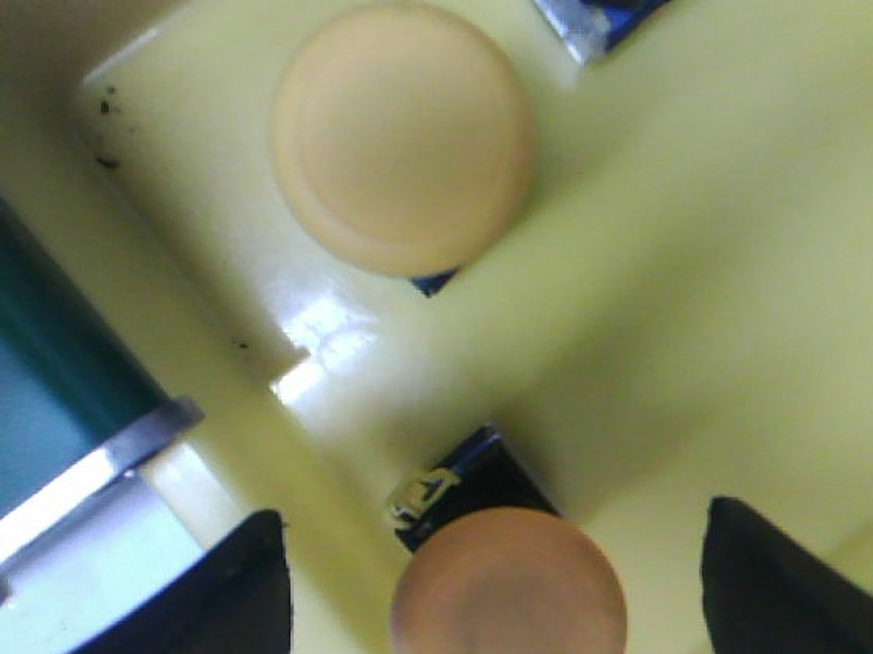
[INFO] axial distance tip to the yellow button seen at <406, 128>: 22mm
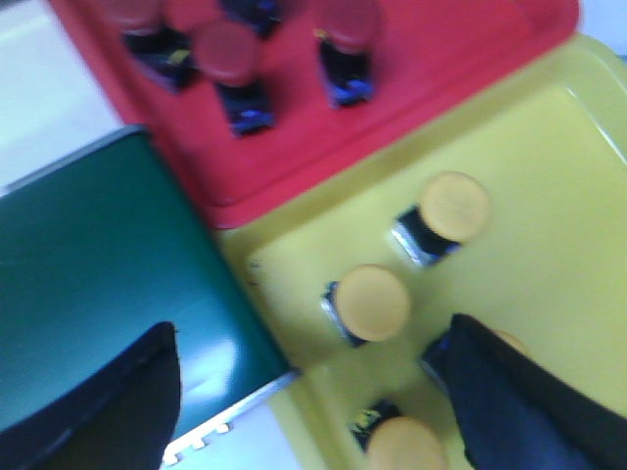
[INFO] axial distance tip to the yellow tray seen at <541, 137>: 254mm
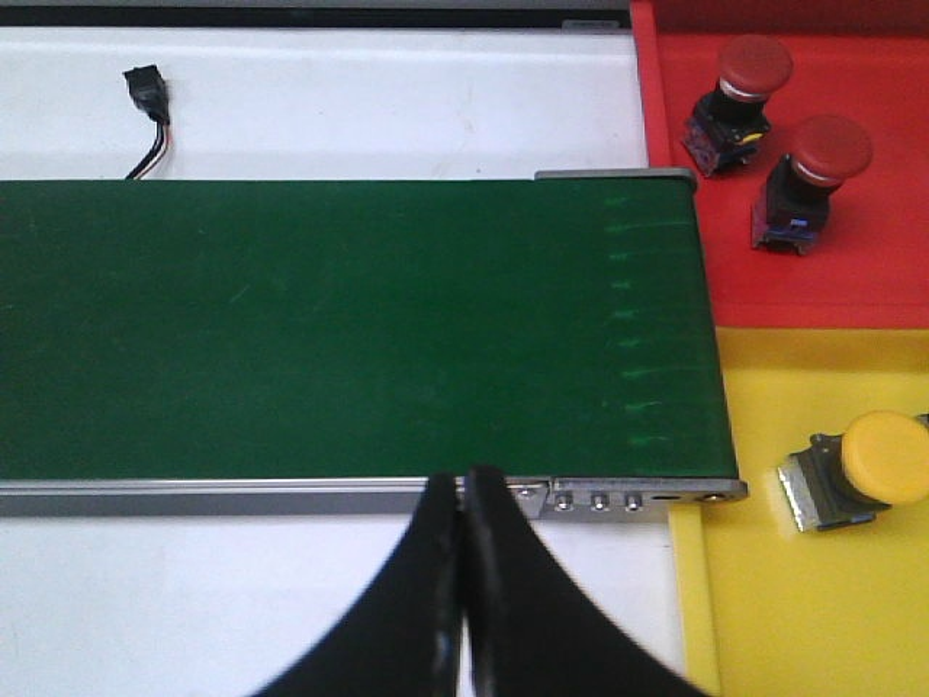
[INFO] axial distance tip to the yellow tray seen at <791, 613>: 167mm
